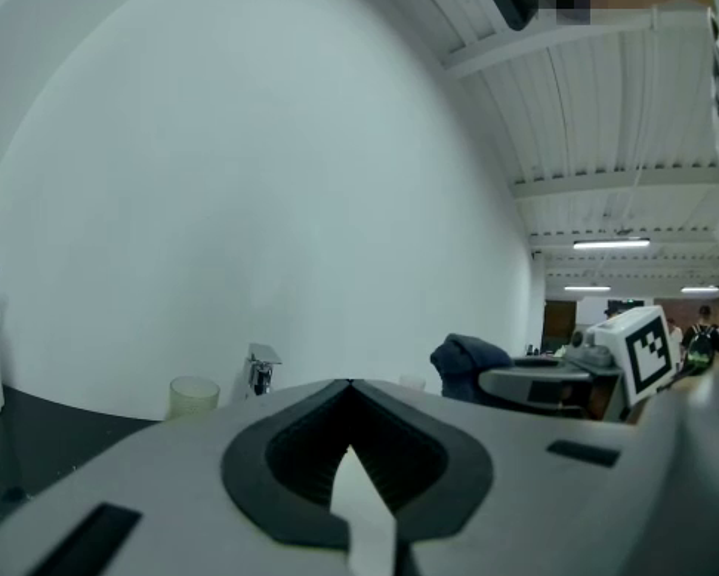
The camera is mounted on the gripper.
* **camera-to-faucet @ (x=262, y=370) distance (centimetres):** 35.3
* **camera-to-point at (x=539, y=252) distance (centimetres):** 334.1
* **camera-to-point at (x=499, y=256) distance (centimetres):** 160.3
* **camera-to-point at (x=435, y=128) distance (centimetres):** 89.8
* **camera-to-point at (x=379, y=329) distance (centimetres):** 67.0
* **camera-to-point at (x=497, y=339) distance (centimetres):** 167.0
